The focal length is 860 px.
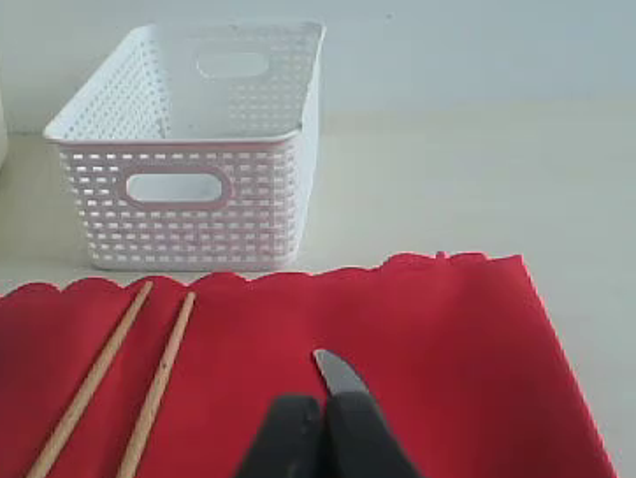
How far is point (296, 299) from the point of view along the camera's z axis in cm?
47.9

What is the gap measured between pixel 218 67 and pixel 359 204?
17.0cm

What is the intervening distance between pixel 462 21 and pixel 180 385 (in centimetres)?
39.0

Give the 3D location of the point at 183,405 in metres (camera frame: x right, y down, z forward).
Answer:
(-0.063, 0.078, 0.410)

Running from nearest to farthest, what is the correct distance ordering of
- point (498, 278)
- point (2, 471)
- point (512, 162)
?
point (2, 471)
point (498, 278)
point (512, 162)

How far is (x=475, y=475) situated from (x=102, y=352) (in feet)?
0.64

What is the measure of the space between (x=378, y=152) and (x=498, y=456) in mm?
314

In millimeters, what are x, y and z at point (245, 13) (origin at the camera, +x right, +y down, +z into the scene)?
(-56, -174, 664)

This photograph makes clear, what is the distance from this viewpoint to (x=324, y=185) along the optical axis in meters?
0.60

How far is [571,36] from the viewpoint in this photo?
2.235ft

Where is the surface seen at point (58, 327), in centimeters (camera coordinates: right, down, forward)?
(-13.8, 4.7, 46.2)

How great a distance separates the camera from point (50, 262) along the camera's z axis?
534 millimetres

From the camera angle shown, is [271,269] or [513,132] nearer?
[271,269]

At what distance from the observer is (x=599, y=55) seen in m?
0.69

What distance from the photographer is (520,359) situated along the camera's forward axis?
16.26 inches

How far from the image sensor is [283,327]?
459 millimetres

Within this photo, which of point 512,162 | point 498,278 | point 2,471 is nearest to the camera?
point 2,471

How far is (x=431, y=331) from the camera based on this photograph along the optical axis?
1.460 feet

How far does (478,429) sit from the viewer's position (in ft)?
1.27

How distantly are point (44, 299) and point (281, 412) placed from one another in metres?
0.41

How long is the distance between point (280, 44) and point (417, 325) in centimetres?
28.4

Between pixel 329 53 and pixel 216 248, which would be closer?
pixel 216 248

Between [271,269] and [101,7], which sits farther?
[101,7]
